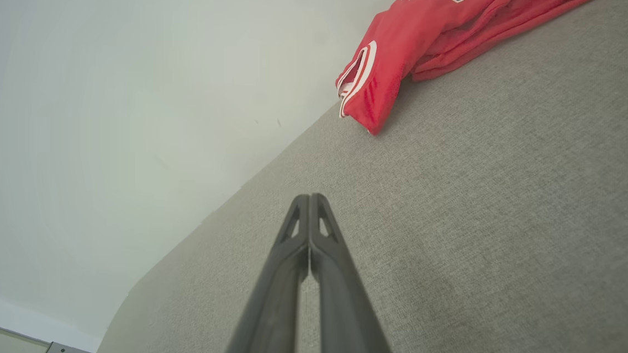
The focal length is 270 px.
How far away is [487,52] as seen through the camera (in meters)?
0.244

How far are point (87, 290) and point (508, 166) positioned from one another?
1.138 m

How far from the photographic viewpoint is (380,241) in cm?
19.2

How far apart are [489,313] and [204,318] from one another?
0.910ft

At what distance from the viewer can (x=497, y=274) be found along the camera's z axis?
0.133 m

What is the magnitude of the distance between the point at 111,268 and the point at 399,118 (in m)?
0.928

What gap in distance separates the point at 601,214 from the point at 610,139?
0.046 metres

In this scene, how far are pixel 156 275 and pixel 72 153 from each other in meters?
0.350

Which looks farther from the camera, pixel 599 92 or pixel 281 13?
pixel 281 13

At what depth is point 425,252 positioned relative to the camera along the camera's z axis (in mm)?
165

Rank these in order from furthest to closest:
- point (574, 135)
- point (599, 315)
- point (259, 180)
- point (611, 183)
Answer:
point (259, 180) → point (574, 135) → point (611, 183) → point (599, 315)

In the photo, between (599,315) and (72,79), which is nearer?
(599,315)

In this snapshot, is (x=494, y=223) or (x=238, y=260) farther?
(x=238, y=260)

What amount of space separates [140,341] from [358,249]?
0.375 metres

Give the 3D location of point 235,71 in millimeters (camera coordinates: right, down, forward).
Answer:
(-160, -211, 559)

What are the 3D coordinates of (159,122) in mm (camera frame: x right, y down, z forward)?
(-336, -117, 597)

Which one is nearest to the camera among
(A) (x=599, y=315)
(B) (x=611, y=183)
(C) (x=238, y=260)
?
(A) (x=599, y=315)

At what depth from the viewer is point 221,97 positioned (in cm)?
58.1

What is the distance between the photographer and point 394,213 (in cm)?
20.0

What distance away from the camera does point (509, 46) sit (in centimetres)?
22.9

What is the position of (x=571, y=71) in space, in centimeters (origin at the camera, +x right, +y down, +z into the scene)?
(17.1, -7.0, 17.4)

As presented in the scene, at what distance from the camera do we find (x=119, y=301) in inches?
33.82

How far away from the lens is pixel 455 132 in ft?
0.688
